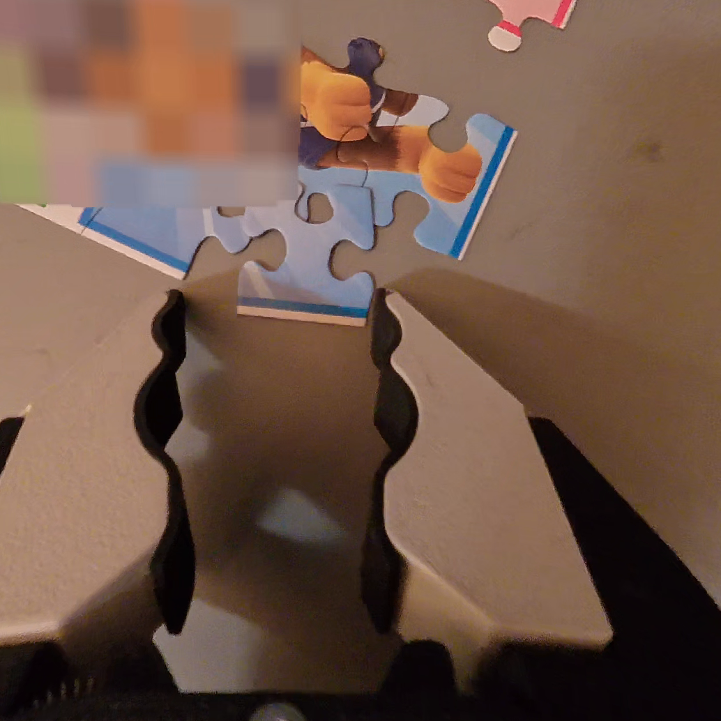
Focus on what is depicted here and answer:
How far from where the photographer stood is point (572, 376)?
161 millimetres

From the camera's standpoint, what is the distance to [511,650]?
2.56 inches

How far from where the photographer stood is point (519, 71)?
0.561ft

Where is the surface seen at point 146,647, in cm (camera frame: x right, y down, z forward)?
(-2.4, 3.1, 5.8)

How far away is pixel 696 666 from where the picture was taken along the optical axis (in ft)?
0.214

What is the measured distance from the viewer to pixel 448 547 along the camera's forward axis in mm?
75

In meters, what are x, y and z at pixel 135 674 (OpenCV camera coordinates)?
(-0.024, 0.032, 0.055)

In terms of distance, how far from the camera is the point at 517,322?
6.33 inches

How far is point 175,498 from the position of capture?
0.076 m

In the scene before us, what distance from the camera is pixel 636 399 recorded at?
16.2cm

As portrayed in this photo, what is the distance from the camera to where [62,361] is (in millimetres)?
141
